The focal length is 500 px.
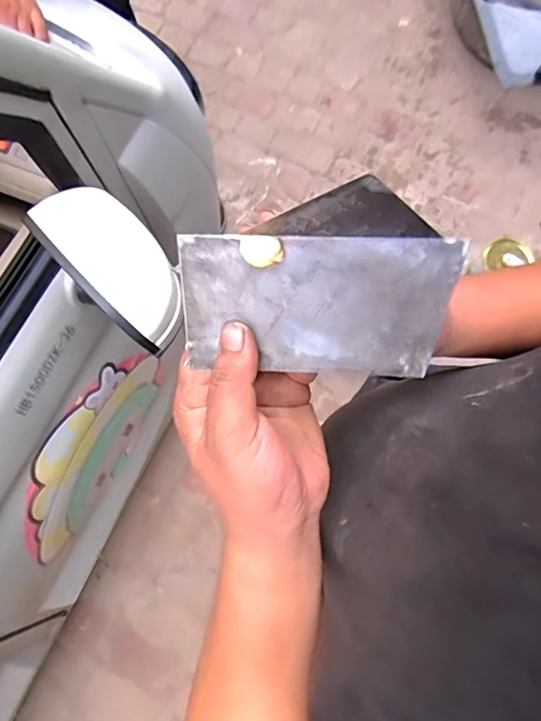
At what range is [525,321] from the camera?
347 mm

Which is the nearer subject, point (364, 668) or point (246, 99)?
point (364, 668)

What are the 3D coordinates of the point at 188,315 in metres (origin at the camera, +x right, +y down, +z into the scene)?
(-0.044, -0.024, 0.265)

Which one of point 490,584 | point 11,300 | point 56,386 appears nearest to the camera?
point 490,584

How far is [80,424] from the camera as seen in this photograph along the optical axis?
0.733 m

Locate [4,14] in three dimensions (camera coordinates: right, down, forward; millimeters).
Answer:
(-336, -437, 627)

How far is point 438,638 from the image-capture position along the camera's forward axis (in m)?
0.213

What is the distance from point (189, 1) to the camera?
1.829 meters

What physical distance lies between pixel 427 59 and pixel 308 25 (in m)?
0.459

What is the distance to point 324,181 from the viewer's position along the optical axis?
1.728 m

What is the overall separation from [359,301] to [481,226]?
1651 millimetres

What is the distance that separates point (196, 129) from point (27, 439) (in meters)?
0.595

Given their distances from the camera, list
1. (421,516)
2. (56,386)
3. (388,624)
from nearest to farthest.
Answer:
(388,624) → (421,516) → (56,386)

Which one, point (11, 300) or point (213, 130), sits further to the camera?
point (213, 130)

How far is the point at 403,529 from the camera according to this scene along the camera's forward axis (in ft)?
0.900

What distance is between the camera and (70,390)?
0.894 m

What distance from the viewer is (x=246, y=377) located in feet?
0.838

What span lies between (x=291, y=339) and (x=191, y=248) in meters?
0.070

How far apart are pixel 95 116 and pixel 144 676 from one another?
1376mm

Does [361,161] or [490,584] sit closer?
[490,584]

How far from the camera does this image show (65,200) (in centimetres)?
51.0

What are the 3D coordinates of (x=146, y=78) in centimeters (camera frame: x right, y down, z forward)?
(-16.1, -36.6, 64.6)

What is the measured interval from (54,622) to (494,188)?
5.795ft
